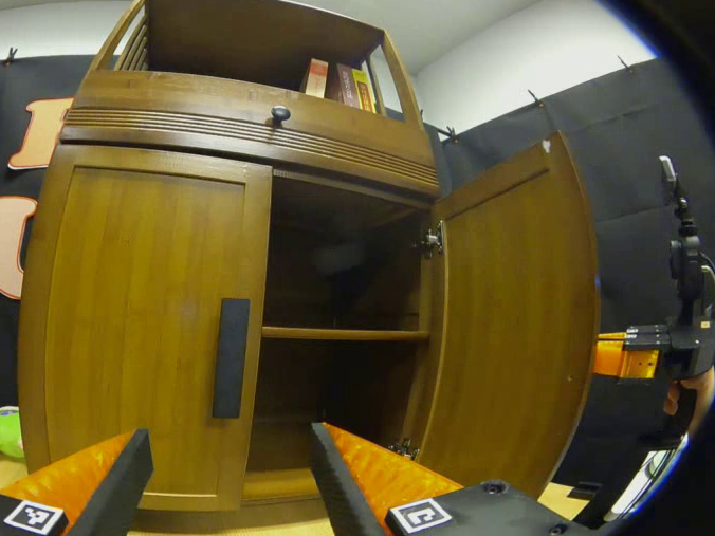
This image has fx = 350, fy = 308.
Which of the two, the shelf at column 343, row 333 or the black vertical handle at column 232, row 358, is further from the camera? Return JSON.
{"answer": "shelf"}
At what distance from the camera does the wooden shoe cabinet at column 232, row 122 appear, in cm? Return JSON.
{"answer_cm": 37.7}
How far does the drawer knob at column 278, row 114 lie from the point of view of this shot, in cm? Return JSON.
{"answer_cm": 39.5}
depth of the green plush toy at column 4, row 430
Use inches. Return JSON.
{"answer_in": 10.6}
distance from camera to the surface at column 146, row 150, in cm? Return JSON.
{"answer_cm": 31.0}
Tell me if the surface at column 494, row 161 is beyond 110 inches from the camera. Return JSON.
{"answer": false}
